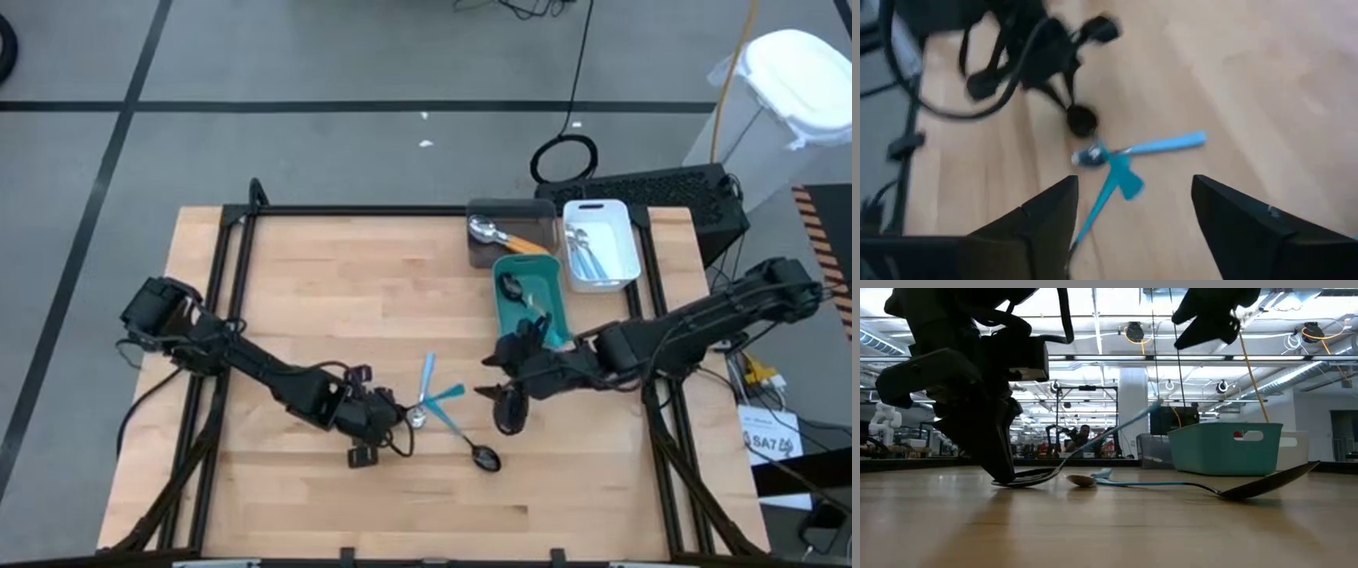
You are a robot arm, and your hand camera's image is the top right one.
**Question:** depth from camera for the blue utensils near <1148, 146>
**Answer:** Approximately 30 cm.

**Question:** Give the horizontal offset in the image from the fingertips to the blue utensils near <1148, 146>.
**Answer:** 3 cm to the right.

